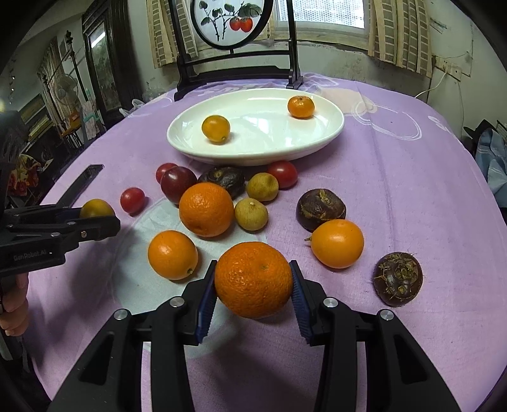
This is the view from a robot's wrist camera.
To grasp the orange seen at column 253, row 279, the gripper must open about 4.0 centimeters.
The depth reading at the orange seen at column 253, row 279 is 9.0 centimeters.
